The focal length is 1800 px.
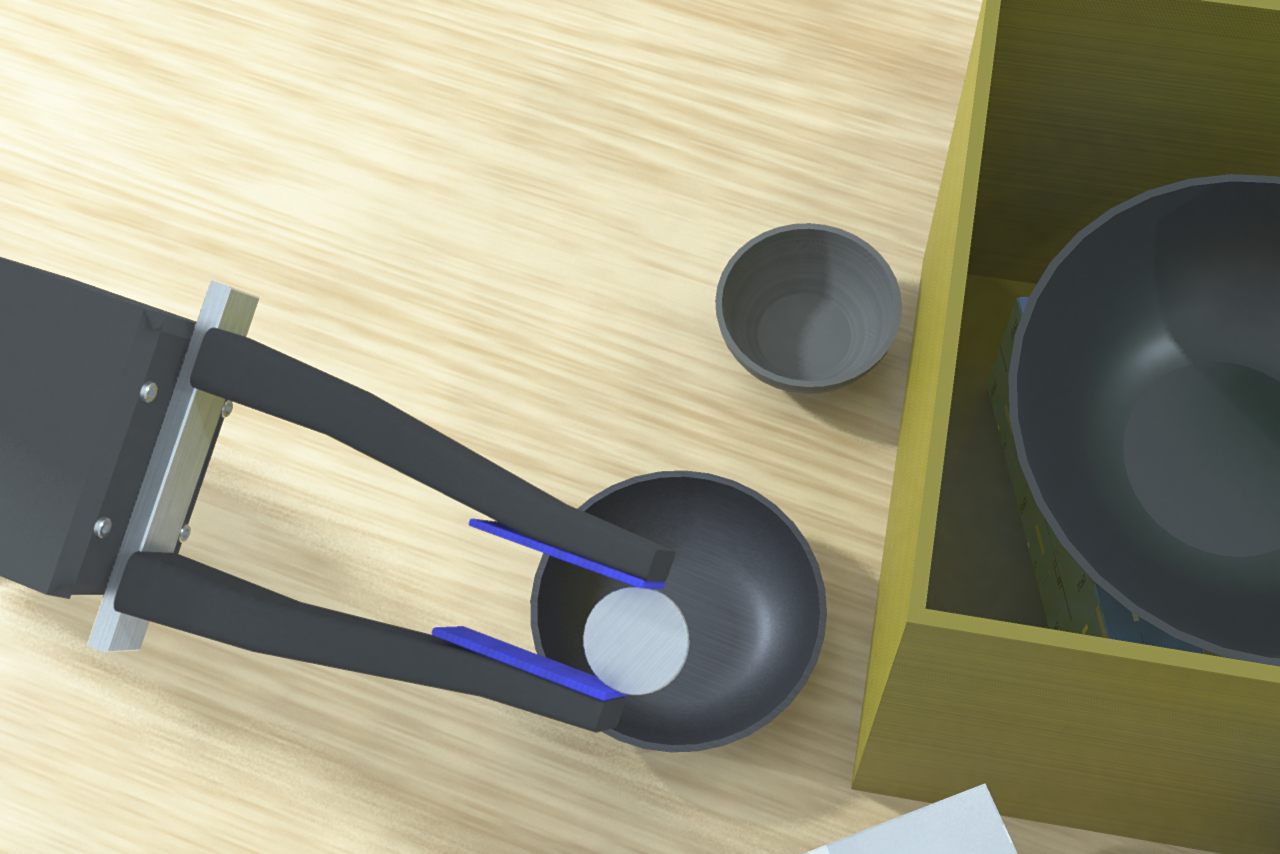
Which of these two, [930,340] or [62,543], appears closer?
[62,543]

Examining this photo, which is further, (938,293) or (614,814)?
(614,814)

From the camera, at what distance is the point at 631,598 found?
413 millimetres

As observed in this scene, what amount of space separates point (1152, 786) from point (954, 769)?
75mm

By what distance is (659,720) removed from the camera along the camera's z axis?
2.507ft

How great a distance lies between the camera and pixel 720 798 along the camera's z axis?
76.0cm

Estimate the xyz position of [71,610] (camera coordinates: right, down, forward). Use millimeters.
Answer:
(-254, 82, 803)

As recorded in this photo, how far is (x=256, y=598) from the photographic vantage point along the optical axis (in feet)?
1.402

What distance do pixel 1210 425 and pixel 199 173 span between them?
50.0 cm

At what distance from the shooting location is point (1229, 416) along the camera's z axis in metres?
0.702

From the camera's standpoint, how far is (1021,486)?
796 millimetres

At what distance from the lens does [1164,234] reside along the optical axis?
692 mm

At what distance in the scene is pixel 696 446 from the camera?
829 mm

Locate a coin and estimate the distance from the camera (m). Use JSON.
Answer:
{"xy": [636, 640], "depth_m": 0.411}

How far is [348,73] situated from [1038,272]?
0.361 meters

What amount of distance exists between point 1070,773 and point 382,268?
404mm

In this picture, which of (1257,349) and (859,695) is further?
(859,695)

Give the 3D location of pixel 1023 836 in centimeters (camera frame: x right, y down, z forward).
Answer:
(16.0, 17.0, 75.0)
